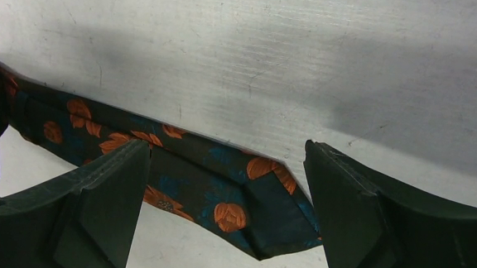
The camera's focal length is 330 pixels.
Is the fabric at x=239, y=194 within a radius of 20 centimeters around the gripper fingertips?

yes

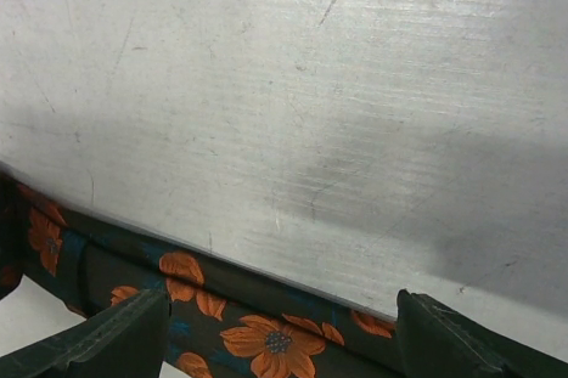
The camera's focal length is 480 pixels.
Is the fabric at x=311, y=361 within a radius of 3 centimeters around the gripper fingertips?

no

